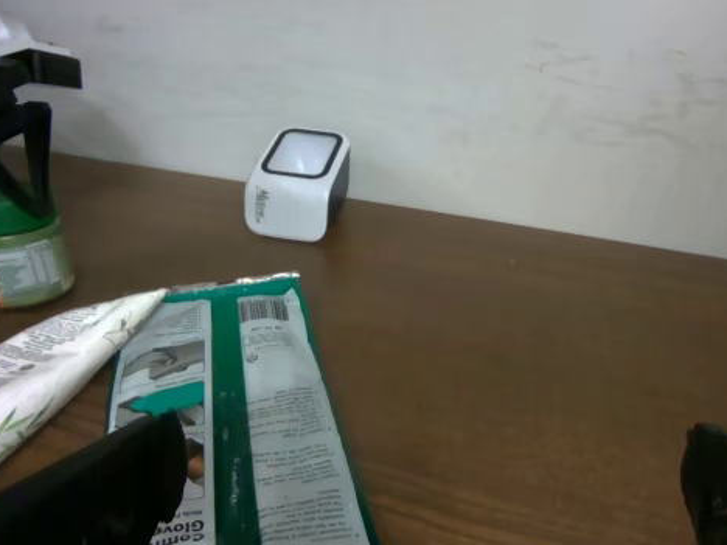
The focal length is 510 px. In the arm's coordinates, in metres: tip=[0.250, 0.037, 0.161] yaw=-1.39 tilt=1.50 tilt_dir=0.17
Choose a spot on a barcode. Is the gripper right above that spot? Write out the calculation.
Barcode: at (258, 309)
Spot straight below the gripper: below the picture
Error right in the picture ≈ -0.119 m
Error up in the picture ≈ 0.266 m
Picture right, in the arm's axes = (cos(yaw), sin(yaw)) = (cos(-1.39), sin(-1.39)) = (0.180, -0.984)
Picture up, in the arm's axes = (-sin(yaw), cos(yaw)) = (0.984, 0.180)
Move = error right × picture right + error up × picture up = -0.119 × (0.180, -0.984) + 0.266 × (0.984, 0.180) = (0.240, 0.165) m
Target = tip + move = (0.250, 0.037) + (0.240, 0.165) = (0.490, 0.202) m
Length of the move = √(0.240² + 0.165²) = 0.291 m
Lined up (within 0.02 m)? 0.291 ≥ 0.02, so no
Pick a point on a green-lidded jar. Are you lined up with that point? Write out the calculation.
Green-lidded jar: at (13, 256)
Spot straight below the gripper: below the picture
Error right in the picture ≈ -0.299 m
Error up in the picture ≈ 0.262 m
Picture right, in the arm's axes = (cos(yaw), sin(yaw)) = (cos(-1.39), sin(-1.39)) = (0.180, -0.984)
Picture up, in the arm's axes = (-sin(yaw), cos(yaw)) = (0.984, 0.180)
Move = error right × picture right + error up × picture up = -0.299 × (0.180, -0.984) + 0.262 × (0.984, 0.180) = (0.204, 0.341) m
Target = tip + move = (0.250, 0.037) + (0.204, 0.341) = (0.454, 0.378) m
Length of the move = √(0.204² + 0.341²) = 0.397 m
Lined up (within 0.02 m)? 0.397 ≥ 0.02, so no
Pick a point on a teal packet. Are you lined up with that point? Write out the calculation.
Teal packet: at (216, 361)
Spot straight below the gripper: below the picture
Error right in the picture ≈ -0.130 m
Error up in the picture ≈ 0.202 m
Picture right, in the arm's axes = (cos(yaw), sin(yaw)) = (cos(-1.39), sin(-1.39)) = (0.180, -0.984)
Picture up, in the arm's axes = (-sin(yaw), cos(yaw)) = (0.984, 0.180)
Move = error right × picture right + error up × picture up = -0.130 × (0.180, -0.984) + 0.202 × (0.984, 0.180) = (0.175, 0.164) m
Target = tip + move = (0.250, 0.037) + (0.175, 0.164) = (0.425, 0.201) m
Length of the move = √(0.175² + 0.164²) = 0.240 m
Lined up (within 0.02 m)? 0.240 ≥ 0.02, so no
